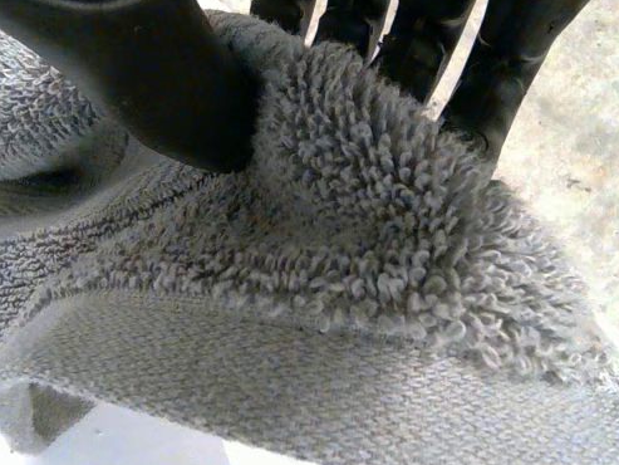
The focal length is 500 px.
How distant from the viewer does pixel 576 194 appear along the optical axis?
2.044 ft

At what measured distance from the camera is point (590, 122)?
1.958 feet

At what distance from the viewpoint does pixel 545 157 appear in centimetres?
62.8

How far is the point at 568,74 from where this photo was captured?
1.952ft

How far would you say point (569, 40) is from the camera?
58.5cm

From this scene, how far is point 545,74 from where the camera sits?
0.606 m
